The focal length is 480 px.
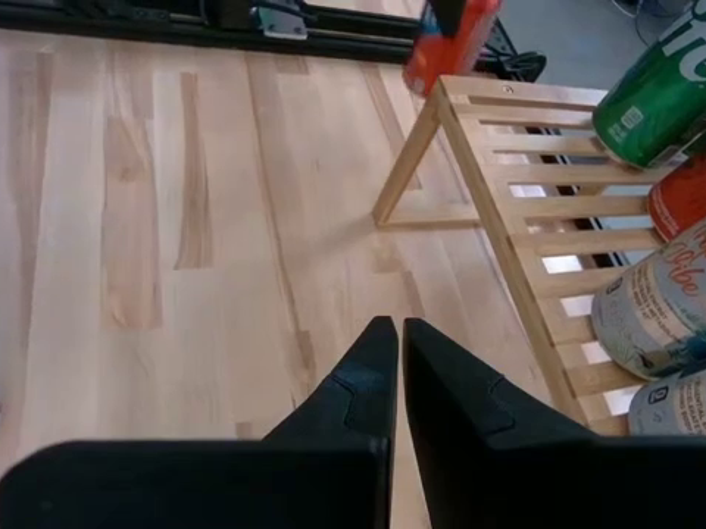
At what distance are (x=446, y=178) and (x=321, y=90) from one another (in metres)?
0.174

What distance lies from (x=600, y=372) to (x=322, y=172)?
32.3 cm

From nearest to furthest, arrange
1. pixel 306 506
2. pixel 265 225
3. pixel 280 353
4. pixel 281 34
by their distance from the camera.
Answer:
pixel 306 506 → pixel 280 353 → pixel 265 225 → pixel 281 34

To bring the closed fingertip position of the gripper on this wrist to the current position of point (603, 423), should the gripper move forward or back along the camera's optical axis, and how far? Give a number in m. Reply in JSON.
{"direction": "forward", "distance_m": 0.121}

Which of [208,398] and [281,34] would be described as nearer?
[208,398]

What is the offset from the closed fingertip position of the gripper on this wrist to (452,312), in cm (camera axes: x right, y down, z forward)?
(7.9, 2.7, 33.3)

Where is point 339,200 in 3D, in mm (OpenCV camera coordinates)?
(-14, -63, 470)

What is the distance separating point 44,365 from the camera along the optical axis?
32.8 cm

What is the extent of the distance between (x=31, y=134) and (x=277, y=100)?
0.756 ft

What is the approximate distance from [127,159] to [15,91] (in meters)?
0.120

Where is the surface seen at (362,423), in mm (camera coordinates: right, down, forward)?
(1, 20, 61)

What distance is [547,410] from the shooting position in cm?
6.4

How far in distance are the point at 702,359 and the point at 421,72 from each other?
0.344 metres

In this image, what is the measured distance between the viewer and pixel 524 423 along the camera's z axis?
0.061 meters

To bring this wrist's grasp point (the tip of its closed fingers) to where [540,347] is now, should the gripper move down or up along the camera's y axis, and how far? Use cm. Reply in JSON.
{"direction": "down", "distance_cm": 2.7}

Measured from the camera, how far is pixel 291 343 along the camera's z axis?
0.385m

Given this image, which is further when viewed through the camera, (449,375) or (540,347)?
(540,347)

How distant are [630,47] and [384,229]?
292.9 cm

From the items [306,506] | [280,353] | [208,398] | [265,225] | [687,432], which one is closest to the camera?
[306,506]

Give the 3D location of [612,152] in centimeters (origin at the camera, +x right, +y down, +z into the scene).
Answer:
(18.4, -8.0, 33.3)

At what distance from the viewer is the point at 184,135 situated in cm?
45.8

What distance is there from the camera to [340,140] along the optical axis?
1.683 feet

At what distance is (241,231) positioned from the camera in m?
0.423

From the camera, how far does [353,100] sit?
21.68 inches

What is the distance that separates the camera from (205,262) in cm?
39.9

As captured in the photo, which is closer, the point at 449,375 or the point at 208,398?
the point at 449,375

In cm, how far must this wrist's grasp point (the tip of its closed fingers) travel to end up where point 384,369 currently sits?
3.2
